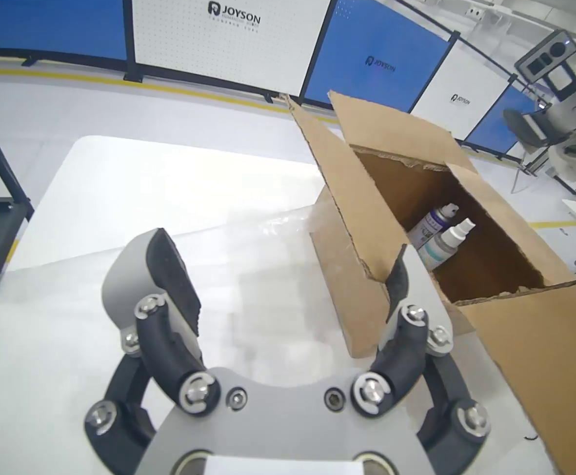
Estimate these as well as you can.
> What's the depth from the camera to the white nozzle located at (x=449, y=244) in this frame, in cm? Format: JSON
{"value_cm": 33.9}
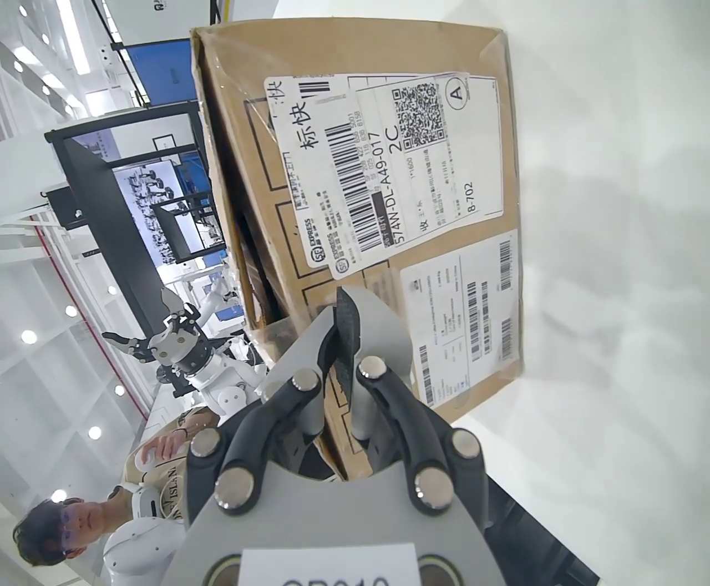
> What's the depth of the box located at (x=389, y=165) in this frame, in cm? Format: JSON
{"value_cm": 13.1}
